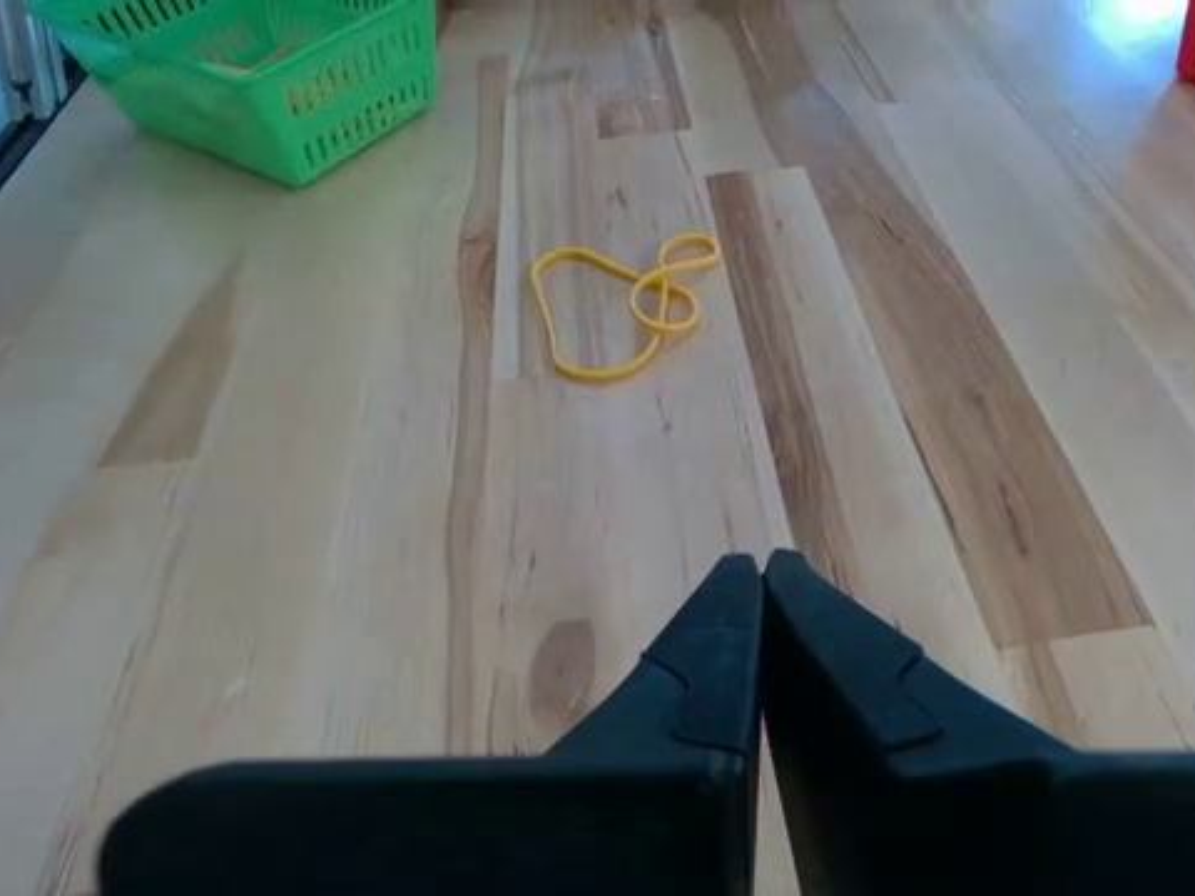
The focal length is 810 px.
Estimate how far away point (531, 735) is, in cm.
19.4
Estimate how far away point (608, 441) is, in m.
0.254
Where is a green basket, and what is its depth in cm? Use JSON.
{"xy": [272, 83], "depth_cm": 31.3}
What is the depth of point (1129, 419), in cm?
25.3
